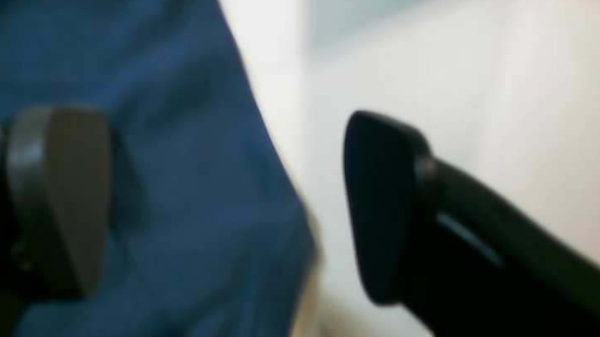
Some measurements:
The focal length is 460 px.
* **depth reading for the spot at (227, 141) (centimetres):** 22
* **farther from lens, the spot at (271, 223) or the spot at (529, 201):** spot at (529, 201)
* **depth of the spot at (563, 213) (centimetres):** 30
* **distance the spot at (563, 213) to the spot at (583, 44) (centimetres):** 11
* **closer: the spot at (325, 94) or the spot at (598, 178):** spot at (325, 94)
